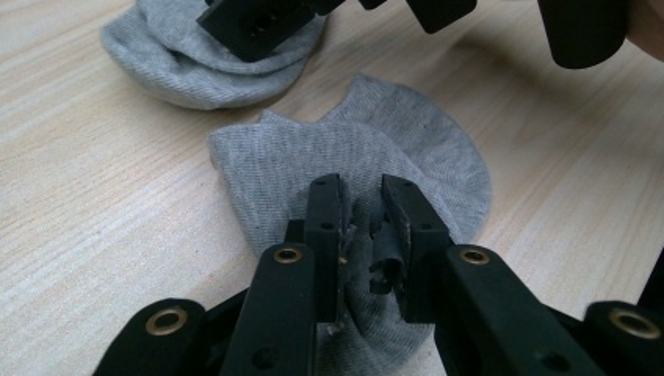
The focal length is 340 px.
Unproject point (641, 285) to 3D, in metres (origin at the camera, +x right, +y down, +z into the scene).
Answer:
(0.112, 0.035, 0.122)

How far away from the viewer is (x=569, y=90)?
6.45 inches

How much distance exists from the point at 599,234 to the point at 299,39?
0.460 ft

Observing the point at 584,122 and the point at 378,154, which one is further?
the point at 584,122

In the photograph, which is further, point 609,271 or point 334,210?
point 609,271

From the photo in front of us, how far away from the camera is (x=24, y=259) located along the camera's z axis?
100mm

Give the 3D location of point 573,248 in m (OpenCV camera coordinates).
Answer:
(0.090, 0.022, 0.126)

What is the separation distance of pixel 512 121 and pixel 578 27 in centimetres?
4.1

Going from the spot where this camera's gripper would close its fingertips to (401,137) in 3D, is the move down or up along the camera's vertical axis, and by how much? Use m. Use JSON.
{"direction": "up", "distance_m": 0.020}

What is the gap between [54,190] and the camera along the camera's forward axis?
111 millimetres

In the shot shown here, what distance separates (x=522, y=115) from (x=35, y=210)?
0.190 metres

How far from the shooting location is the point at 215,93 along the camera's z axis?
0.112 m

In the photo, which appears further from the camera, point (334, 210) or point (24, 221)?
point (24, 221)

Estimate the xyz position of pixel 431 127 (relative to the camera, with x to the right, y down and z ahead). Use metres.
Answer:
(0.035, -0.021, 0.120)

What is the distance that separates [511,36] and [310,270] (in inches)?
6.95

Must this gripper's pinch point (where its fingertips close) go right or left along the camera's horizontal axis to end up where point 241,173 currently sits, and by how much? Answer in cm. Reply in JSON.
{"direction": "left", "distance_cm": 3.3}

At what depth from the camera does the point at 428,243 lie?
0.072m

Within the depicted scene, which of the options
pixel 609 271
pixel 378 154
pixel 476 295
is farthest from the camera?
pixel 609 271

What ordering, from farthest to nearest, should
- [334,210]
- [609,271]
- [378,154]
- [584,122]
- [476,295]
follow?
1. [584,122]
2. [609,271]
3. [378,154]
4. [334,210]
5. [476,295]

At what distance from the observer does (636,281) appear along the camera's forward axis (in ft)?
0.403

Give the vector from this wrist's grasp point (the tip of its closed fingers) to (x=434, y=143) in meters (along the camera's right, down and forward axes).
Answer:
(0.026, -0.018, 0.006)

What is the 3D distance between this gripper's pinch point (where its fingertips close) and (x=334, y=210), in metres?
0.035

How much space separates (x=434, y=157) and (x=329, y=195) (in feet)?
0.158

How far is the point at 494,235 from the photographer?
12.3cm

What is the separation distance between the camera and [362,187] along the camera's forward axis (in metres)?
0.097

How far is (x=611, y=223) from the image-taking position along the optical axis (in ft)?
0.435

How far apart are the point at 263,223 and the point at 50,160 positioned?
85 millimetres
